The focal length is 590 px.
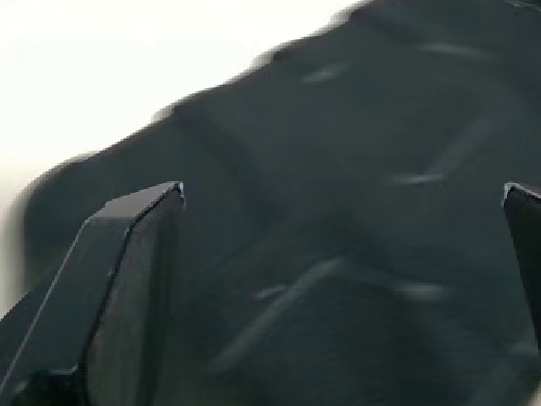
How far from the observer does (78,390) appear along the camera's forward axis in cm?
6.1

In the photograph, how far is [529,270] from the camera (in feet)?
0.30

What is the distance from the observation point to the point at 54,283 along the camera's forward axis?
70 millimetres

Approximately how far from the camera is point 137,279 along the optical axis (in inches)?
2.99

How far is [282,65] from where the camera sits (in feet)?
0.73
